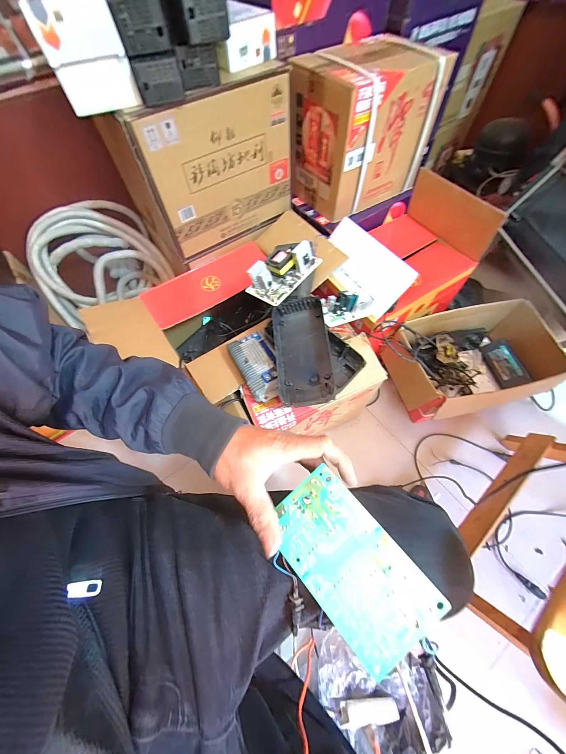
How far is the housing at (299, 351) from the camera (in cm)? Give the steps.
Opposite edges: (294, 299), (308, 406)
True span ≈ 21.4 cm
Apparent span = √((308 − 294)² + (406 − 299)²) = 108 px
Focal length ≈ 280 px
Distance = focal length × true span / apparent span = 280 × 21.4 / 108 = 55.5 cm
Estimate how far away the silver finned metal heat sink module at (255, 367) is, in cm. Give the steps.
Opposite edges: (243, 337), (276, 397)
True span ≈ 14.5 cm
Apparent span = √((276 − 243)² + (397 − 337)²) = 68 px
Distance = focal length × true span / apparent span = 280 × 14.5 / 68 = 59.7 cm
